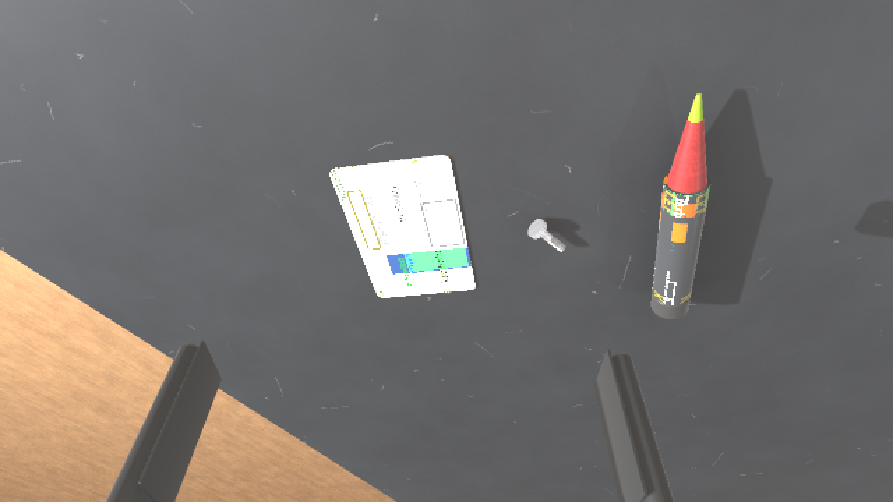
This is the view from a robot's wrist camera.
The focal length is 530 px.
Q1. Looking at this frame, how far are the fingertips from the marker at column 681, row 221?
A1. Around 14.5 centimeters to the marker at column 681, row 221.

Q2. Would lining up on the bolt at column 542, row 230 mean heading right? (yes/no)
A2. Yes

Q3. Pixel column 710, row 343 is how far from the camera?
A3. Its depth is about 31.0 centimeters.

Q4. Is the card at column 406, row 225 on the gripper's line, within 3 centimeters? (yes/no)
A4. No

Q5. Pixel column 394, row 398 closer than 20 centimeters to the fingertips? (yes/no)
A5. No

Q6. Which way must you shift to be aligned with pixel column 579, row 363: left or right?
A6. Pretty sure it's right.

